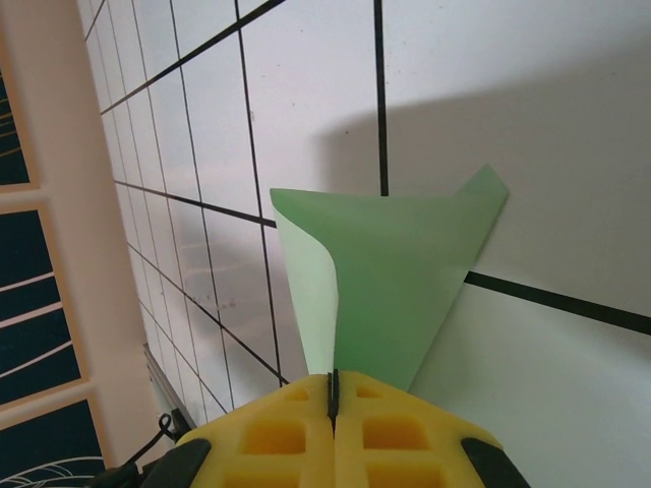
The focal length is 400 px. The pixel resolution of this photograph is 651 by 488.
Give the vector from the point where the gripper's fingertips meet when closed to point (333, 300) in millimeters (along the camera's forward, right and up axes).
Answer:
(14, 0, 21)

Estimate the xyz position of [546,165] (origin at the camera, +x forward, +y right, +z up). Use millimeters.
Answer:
(94, 52, 20)

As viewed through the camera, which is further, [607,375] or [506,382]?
[506,382]

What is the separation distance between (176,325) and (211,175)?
264 mm

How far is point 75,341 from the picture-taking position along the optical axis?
69.0 centimetres

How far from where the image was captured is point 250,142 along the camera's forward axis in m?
0.216

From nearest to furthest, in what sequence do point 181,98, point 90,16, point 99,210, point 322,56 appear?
1. point 322,56
2. point 181,98
3. point 90,16
4. point 99,210

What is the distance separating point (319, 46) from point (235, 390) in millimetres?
281

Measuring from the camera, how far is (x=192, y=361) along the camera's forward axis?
448 millimetres

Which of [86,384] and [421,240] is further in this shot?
[86,384]

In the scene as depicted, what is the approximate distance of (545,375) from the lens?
0.106m

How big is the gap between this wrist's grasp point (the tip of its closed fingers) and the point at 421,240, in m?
0.047

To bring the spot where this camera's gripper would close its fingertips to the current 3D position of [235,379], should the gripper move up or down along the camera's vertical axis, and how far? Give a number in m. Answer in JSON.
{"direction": "down", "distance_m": 0.074}

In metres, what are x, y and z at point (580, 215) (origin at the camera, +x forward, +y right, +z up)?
(0.090, 0.058, 0.008)

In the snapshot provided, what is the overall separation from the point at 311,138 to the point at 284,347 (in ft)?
0.414

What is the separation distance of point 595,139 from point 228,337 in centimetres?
28.8

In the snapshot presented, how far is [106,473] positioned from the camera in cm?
47.1

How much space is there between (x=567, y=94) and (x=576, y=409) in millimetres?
77

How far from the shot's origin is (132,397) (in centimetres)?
76.5

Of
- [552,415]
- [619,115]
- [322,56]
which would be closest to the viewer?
[619,115]

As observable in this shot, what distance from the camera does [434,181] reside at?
4.79 inches

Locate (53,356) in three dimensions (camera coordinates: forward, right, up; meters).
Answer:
(0.676, -0.462, -0.184)

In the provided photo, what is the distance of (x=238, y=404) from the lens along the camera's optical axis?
1.121 ft

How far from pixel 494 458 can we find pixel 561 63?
8.1 centimetres

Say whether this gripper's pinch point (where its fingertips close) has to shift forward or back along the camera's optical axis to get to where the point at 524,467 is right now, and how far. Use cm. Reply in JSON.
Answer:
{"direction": "forward", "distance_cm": 2.4}

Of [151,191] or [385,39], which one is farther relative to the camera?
[151,191]

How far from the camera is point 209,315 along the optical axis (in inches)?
13.90
